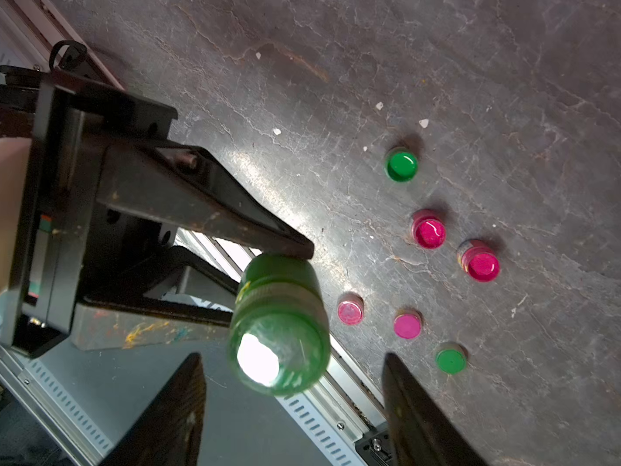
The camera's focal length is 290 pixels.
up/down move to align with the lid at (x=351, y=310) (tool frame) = Down by 7 inches.
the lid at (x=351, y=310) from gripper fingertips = 11 inches.
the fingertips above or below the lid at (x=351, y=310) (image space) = Below.
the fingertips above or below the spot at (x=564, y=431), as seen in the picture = Above.
